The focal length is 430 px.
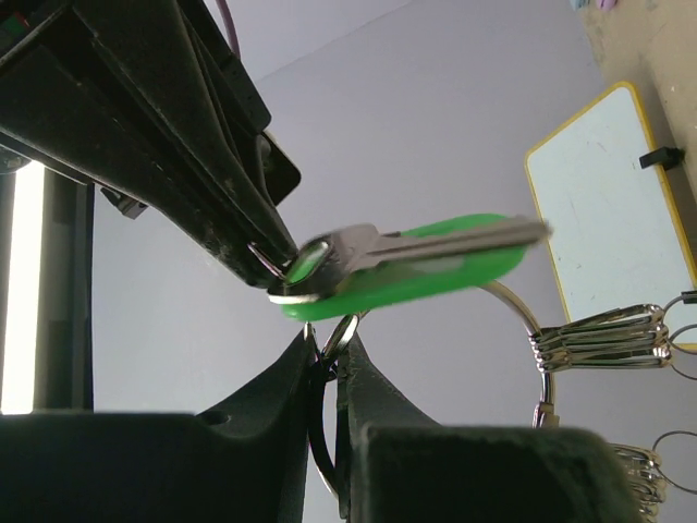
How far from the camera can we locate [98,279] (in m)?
1.08

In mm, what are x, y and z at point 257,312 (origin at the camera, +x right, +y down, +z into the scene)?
(-195, 95, 859)

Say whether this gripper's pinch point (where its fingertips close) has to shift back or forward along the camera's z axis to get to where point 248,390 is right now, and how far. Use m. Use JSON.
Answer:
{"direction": "back", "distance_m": 0.060}

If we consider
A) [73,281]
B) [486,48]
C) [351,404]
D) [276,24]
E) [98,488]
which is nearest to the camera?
[98,488]

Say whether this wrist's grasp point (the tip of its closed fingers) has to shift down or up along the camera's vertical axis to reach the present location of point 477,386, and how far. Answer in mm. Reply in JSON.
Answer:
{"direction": "down", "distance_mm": 165}

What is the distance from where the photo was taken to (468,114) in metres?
0.74

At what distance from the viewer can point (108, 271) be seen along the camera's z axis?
106.6cm

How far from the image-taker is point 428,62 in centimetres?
78.5

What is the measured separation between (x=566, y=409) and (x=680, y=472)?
14.5 centimetres

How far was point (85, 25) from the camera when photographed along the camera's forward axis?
0.10 m

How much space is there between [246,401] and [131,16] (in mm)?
92

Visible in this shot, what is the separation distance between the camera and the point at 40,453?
0.03m

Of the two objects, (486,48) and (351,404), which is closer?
(351,404)

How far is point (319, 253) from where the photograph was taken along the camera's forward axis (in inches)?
3.73

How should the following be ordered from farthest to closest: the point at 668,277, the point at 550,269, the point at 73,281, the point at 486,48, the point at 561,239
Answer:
the point at 73,281, the point at 486,48, the point at 550,269, the point at 561,239, the point at 668,277

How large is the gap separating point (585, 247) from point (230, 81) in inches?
21.24

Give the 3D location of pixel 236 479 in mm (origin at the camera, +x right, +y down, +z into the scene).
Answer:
(-13, 24, 47)

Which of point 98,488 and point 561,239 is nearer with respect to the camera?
point 98,488

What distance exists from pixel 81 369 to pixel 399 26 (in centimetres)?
150.6

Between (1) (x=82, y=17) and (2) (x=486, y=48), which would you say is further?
(2) (x=486, y=48)

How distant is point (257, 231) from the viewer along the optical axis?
0.306 feet

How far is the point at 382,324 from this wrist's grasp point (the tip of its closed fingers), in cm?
60.1

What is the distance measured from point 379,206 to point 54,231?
1.37 metres

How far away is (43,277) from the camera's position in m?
1.46

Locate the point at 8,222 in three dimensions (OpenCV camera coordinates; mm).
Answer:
(-1141, -140, 1381)

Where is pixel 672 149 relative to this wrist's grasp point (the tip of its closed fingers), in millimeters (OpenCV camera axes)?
(337, -144, 284)
